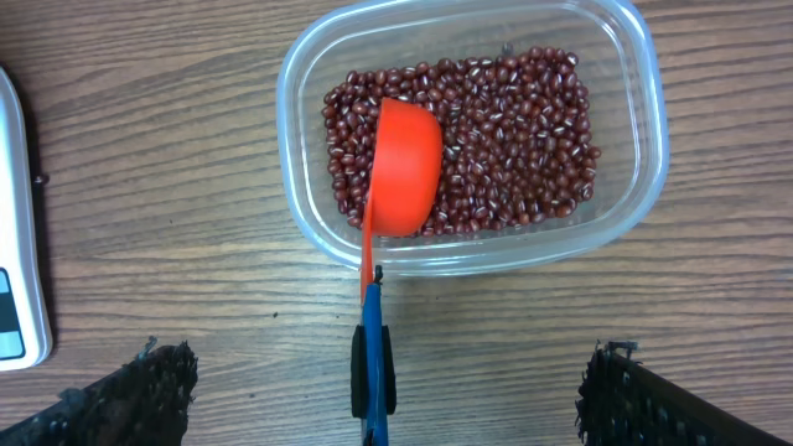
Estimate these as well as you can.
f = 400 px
> on the wrist cam picture how far up or down is the red-orange scoop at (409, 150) from where the fingers aim
(Unit: centimeters)
The up/down move of the end effector in its own frame that lines it up with the red-orange scoop is 2.9 centimetres up.
> Determine if the end effector, advanced 21 centimetres along its pointing direction, would still be short of the red-orange scoop.
no
> In which direction and by how much should the end effector translate sideways to align with the red-orange scoop? (Unit: centimeters)
The left-right offset of the red-orange scoop with respect to the end effector is 0.6 centimetres right.
